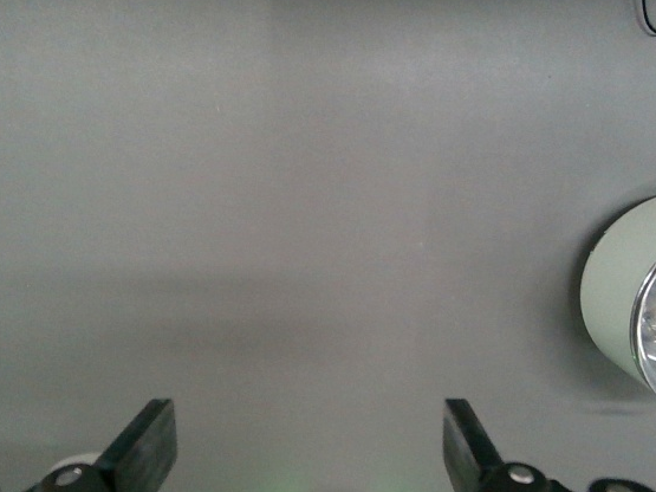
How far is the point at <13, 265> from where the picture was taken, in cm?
approx. 64.0 cm

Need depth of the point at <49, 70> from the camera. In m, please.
approx. 0.582 m

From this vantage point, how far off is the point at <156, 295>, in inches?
approx. 25.1 in

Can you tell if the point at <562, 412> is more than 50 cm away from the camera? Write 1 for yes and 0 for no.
1

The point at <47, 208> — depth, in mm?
approx. 620 mm

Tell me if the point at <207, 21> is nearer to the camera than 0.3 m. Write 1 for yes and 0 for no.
0

